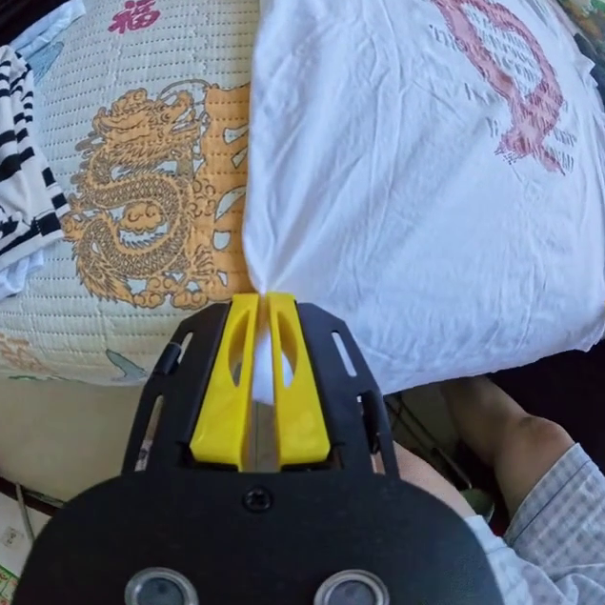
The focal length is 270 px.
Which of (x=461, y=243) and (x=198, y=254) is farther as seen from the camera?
(x=461, y=243)

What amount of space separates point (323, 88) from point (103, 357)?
0.262 meters

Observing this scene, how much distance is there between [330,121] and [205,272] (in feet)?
0.463

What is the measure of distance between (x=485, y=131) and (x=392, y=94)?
0.107 meters

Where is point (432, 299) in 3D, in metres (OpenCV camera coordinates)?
(0.111, -0.002, 0.217)

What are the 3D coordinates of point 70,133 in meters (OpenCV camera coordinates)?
(-0.181, -0.135, 0.133)

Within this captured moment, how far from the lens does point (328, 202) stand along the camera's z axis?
7.06 inches

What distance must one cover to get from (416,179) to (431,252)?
5.9 cm

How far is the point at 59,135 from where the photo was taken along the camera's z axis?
0.131 m

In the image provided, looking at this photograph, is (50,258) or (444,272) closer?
(50,258)

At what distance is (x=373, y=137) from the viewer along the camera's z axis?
0.178 metres

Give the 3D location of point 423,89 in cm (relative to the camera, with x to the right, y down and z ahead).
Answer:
(11.1, -17.9, 17.5)

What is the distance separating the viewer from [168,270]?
0.543 ft

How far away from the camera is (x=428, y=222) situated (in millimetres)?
201

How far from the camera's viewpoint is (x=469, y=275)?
0.734ft

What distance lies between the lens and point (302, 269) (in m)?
0.182

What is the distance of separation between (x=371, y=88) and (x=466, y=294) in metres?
0.195

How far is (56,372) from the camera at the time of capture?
0.158 meters

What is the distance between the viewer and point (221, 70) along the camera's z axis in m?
0.151

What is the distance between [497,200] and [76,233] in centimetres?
36.5
